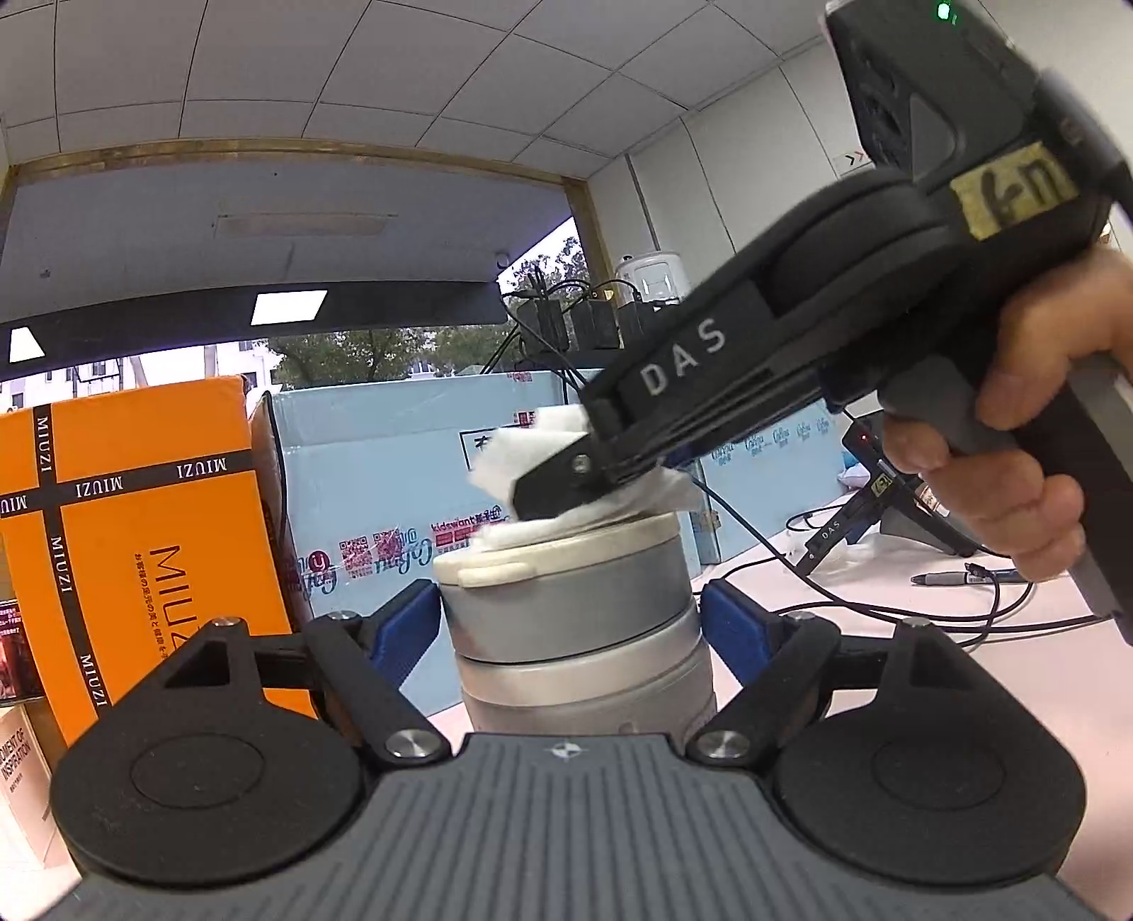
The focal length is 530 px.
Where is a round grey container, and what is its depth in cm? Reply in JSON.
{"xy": [568, 596], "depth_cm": 12.9}
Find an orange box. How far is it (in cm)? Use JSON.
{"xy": [132, 513], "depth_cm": 26.3}
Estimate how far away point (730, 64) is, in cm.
206.7
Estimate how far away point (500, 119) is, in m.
2.32
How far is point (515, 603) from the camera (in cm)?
13.0
